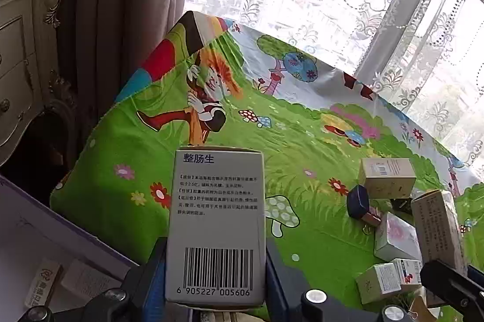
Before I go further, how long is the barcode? roughly 2.6 centimetres
